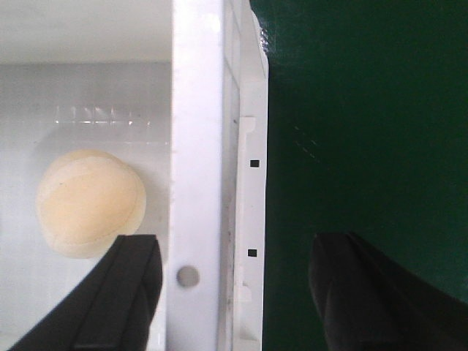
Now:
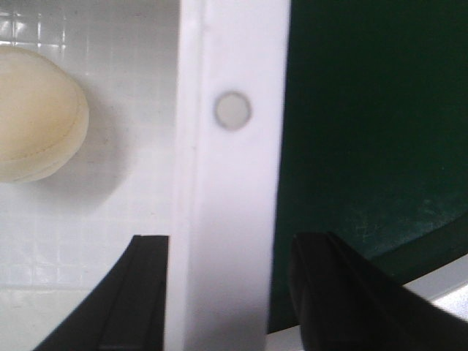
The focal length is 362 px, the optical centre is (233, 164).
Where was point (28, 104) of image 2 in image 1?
[99, 199]
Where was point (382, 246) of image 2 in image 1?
hidden
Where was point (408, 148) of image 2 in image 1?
[444, 222]
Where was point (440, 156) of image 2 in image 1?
out of view
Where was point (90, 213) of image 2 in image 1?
hidden
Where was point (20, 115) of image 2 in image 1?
[92, 208]
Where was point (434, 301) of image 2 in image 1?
out of view
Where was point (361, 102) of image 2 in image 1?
[391, 178]
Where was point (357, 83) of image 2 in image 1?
[386, 161]
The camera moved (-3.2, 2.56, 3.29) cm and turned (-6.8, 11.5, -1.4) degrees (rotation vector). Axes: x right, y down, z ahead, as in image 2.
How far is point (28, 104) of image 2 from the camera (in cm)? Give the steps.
In image 1: (99, 199)
Lens distortion: small
With the camera's turn undone = (99, 199) rotated by (6.8, -11.5, 1.4) degrees = (9, 153)
Disparity in y = 153 − 104 = 49 px
Pixels from centre = 153 − 164 = -11 px
Depth = (focal length × move down − pixels from centre × move ahead) ÷ disparity = (362 × 2.56 − (-11) × 3.29) ÷ 49 = (926.72 − (-36.19)) ÷ 49 = 962.91 ÷ 49 = 19.7 cm
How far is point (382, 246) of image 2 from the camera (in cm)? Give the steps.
In image 1: hidden, so can't triangulate
Estimated depth ≈ 28.7 cm
